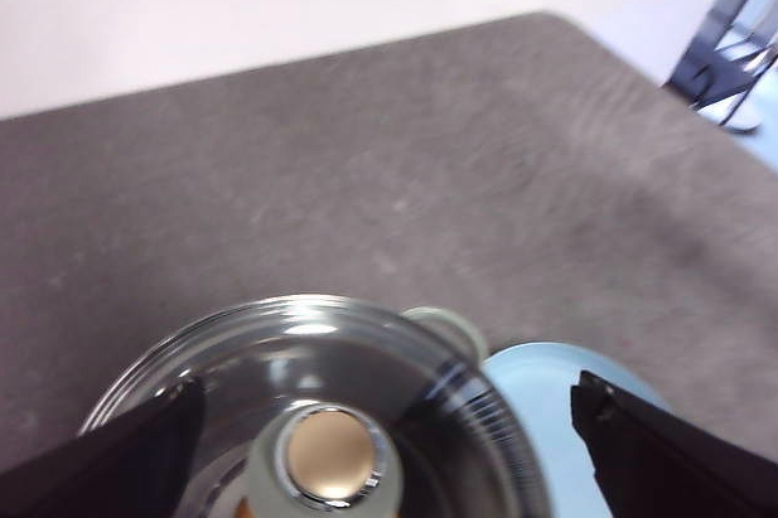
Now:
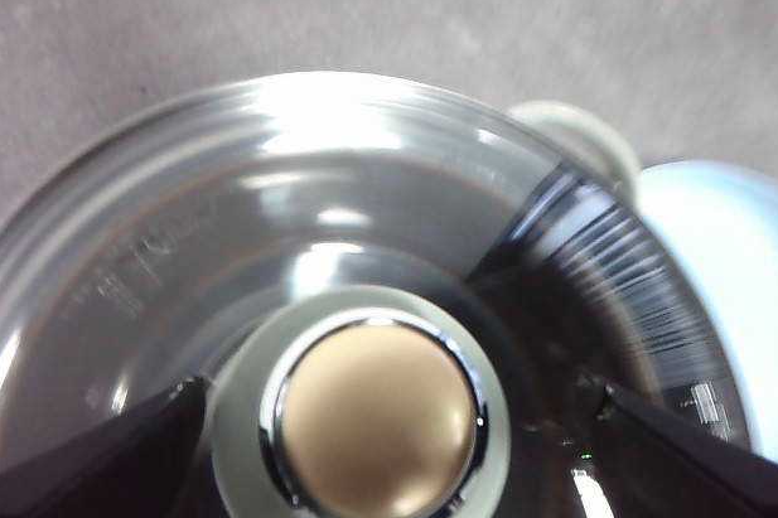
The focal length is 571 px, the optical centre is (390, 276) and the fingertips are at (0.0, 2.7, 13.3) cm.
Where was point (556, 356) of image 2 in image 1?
[450, 472]
